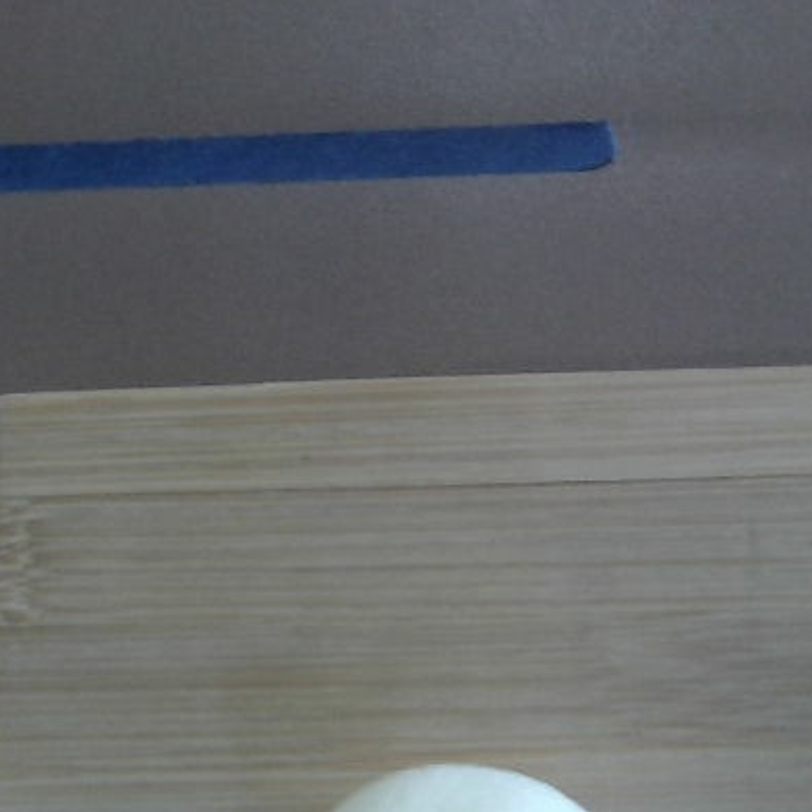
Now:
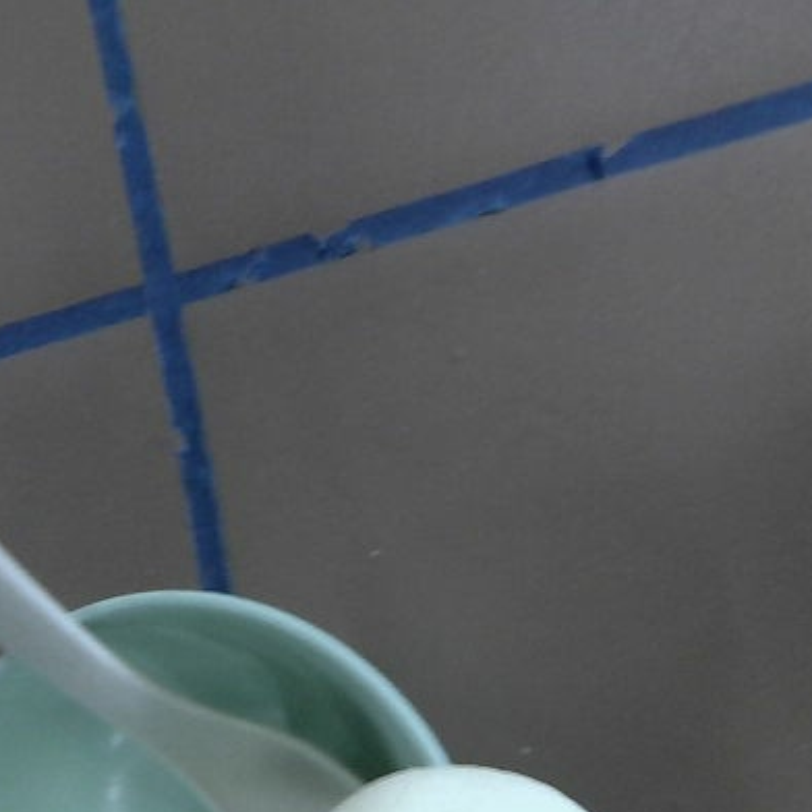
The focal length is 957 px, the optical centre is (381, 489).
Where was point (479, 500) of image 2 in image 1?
out of view
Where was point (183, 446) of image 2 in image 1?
out of view
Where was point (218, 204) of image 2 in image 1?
out of view
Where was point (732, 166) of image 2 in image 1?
out of view
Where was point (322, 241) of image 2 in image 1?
out of view
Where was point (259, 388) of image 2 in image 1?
out of view
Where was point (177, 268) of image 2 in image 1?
out of view
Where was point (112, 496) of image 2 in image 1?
out of view
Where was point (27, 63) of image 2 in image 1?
out of view
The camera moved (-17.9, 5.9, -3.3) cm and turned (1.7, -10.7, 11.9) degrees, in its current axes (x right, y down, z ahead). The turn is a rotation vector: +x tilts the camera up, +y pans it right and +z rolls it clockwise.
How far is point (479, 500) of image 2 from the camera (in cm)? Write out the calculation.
Same point in image 1: out of view, so can't triangulate
Estimated depth ≈ 25.3 cm
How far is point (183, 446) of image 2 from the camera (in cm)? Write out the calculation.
Same point in image 1: out of view, so can't triangulate
Estimated depth ≈ 27.5 cm
